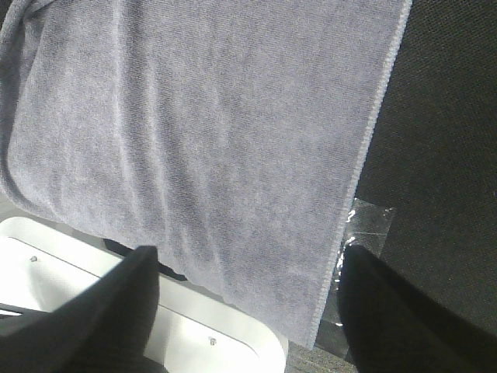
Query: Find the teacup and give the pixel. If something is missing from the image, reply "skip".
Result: skip
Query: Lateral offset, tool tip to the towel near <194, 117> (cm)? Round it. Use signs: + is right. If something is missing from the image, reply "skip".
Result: -4
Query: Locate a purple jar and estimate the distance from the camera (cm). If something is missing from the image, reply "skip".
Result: skip
